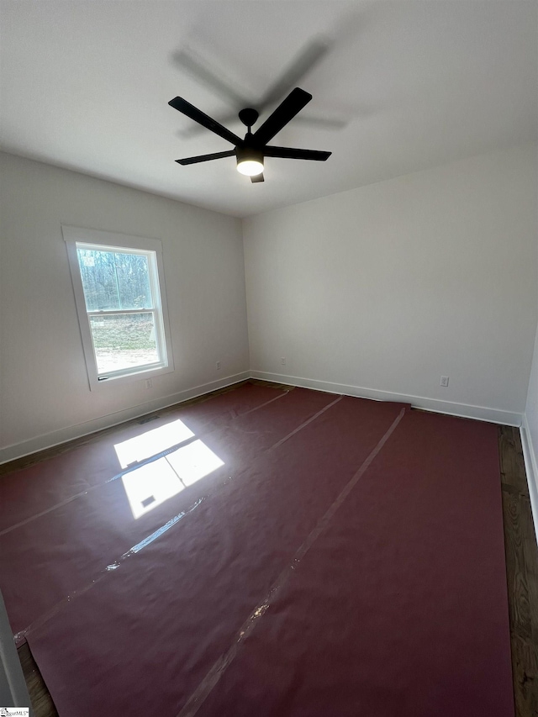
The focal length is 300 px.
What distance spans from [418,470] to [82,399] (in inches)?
135

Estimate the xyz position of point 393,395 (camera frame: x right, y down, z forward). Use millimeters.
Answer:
(1620, 480, 3867)

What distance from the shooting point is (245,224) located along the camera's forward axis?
489 centimetres

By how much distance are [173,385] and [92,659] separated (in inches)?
124

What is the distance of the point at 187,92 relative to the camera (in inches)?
76.1

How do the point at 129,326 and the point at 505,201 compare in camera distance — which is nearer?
the point at 505,201

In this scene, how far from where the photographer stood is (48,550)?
5.94 ft

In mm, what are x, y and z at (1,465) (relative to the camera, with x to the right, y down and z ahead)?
(-2460, 981, 2738)

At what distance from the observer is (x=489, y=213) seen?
2982 millimetres

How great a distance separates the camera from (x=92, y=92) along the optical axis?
188 centimetres

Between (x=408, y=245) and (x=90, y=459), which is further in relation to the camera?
(x=408, y=245)

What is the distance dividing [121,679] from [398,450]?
243 cm

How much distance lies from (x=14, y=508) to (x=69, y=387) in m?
1.31

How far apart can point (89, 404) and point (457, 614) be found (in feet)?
11.7

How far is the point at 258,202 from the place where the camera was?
409cm

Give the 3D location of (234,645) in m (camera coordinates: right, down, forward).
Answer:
(-0.15, 1.24, 1.29)

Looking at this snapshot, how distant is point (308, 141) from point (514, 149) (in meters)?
1.98

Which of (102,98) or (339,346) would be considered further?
(339,346)

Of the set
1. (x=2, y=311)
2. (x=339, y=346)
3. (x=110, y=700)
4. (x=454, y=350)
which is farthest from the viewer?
(x=339, y=346)

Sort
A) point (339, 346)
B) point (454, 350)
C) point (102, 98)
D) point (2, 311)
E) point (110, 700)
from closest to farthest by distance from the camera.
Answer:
point (110, 700) < point (102, 98) < point (2, 311) < point (454, 350) < point (339, 346)

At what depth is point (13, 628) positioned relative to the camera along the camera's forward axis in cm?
139

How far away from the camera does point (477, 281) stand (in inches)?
123

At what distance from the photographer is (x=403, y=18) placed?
146 centimetres
